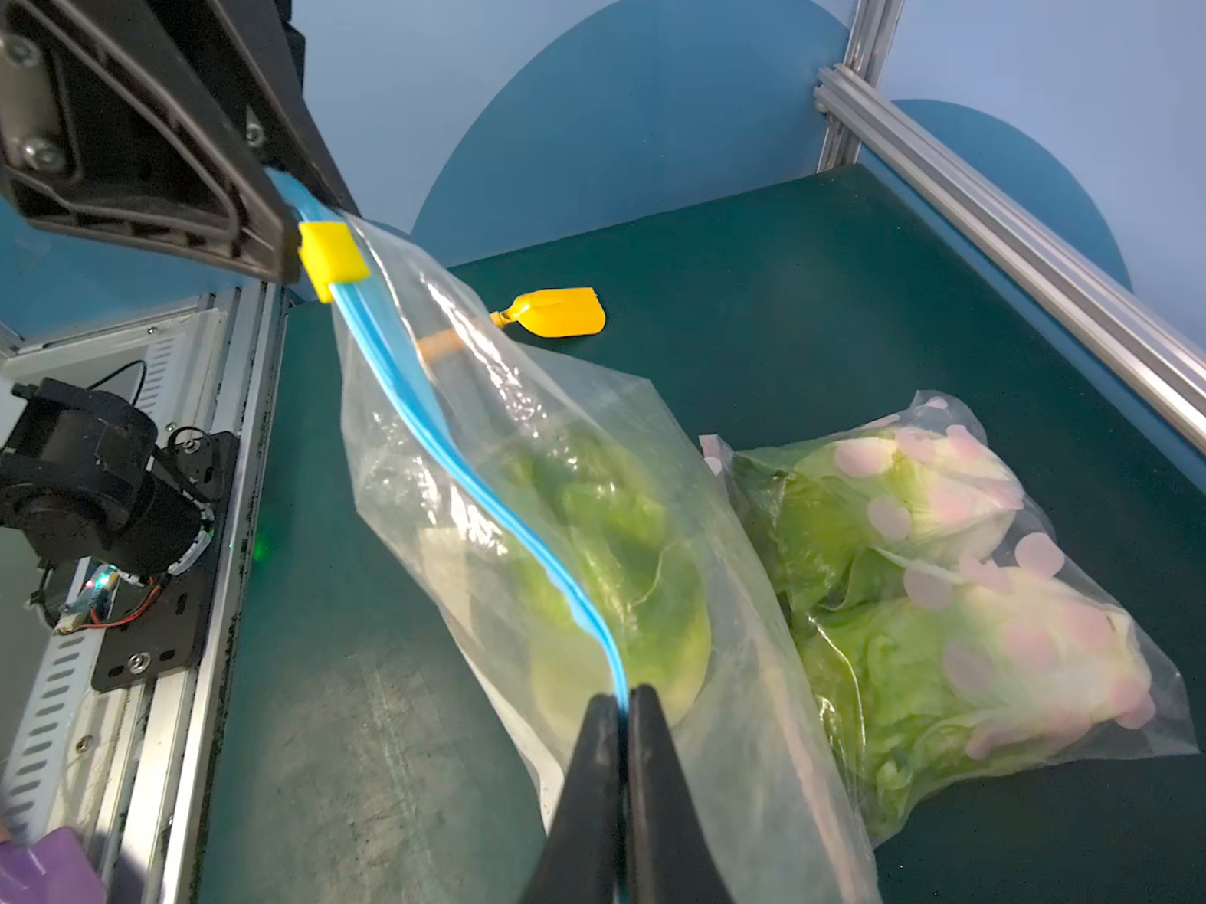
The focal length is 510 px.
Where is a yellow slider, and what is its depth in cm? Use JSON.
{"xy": [332, 250], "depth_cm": 10.9}
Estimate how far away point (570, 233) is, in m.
0.680
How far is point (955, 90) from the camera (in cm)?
52.8
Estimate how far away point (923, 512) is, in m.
0.306
